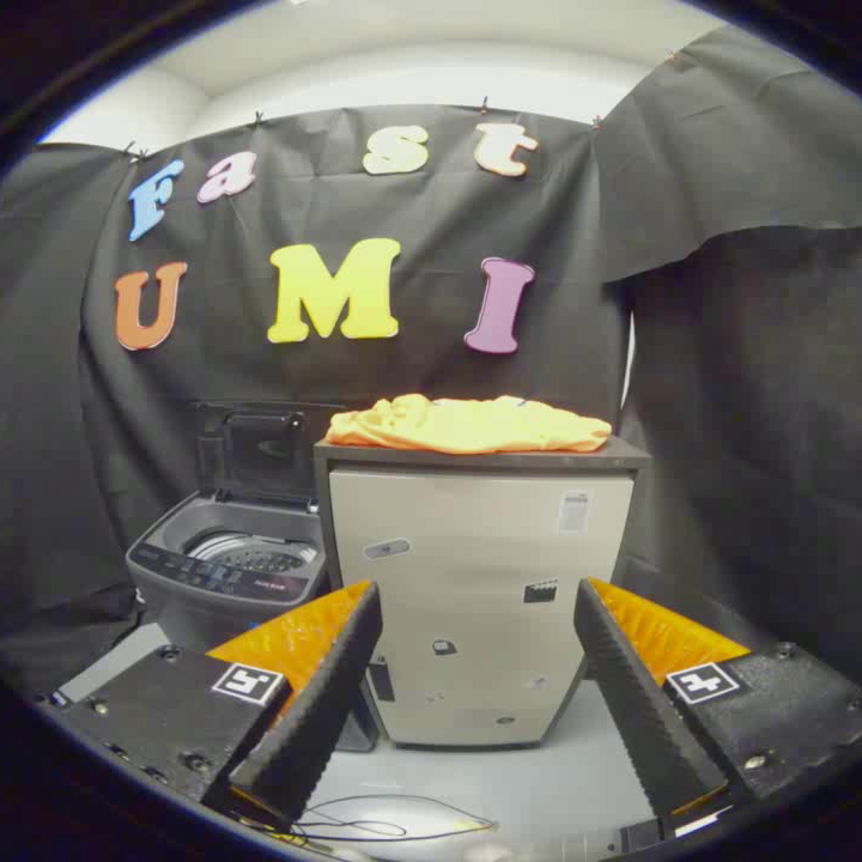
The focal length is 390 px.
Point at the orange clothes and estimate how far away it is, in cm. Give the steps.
Position in the image: (467, 423)
Edge pixels: (331, 423), (611, 427)
Span in the image = √((611 - 331)² + (427 - 423)²) = 280 px
True span ≈ 36.4 cm
Distance from the camera = focal length · true span / span in the image = 390 · 36.4 / 280 = 50.7 cm
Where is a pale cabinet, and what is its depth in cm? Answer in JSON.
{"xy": [480, 600], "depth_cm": 44.4}
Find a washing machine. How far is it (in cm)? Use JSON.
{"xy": [234, 569], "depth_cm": 45.3}
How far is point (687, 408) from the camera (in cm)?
75.3
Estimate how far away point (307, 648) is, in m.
0.093
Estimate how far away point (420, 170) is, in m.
0.843
